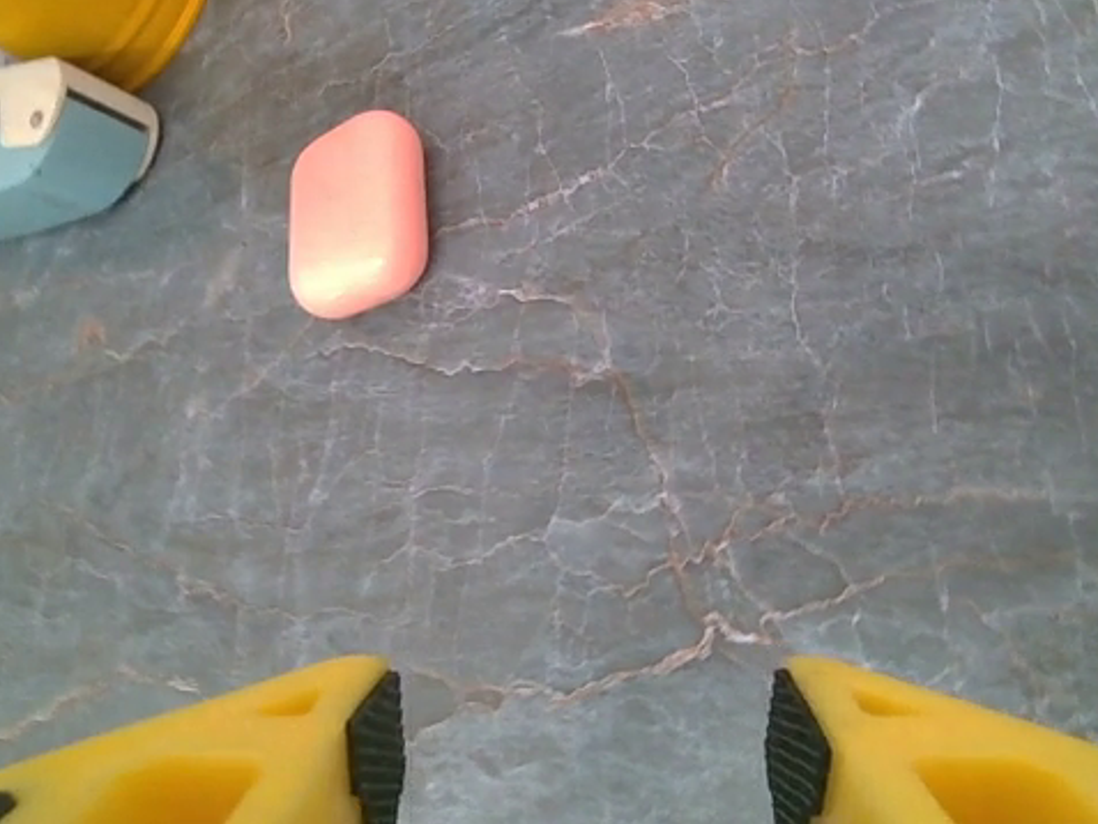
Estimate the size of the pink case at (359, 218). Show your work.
Actual span ≈ 6.0 cm
Opposite edges: (359, 113), (359, 311)
Apparent span = 311 - 113 = 198 px
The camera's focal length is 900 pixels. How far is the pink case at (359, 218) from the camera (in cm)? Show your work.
Depth = focal length × actual span / apparent span = 900 × 6.0 / 198 = 27.3 cm
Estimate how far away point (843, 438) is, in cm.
18.3
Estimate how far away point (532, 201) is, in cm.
24.4
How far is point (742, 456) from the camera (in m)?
0.193
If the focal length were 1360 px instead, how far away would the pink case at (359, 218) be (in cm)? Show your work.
Depth = focal length × actual span / apparent span = 1360 × 6.0 / 198 = 41.2 cm
